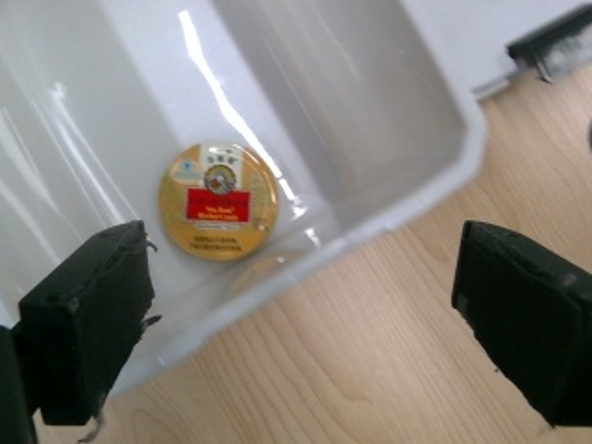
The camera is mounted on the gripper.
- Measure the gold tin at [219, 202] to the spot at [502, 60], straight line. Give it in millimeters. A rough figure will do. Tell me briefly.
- ~200 millimetres
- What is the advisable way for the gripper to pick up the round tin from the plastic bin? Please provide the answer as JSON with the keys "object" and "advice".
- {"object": "round tin", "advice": "Grip it gently by opposite sides of its rim, keep the fingers clear of the bin walls, and lift it straight up."}
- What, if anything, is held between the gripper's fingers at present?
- The gripper is not holding anything between its fingers.
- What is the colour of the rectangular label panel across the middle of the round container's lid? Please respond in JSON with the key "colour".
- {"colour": "red"}
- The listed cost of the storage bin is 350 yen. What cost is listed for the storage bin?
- The listed cost of the storage bin is 350 yen.
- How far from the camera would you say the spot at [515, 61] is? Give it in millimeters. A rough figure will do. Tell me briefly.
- Close to 260 millimetres.
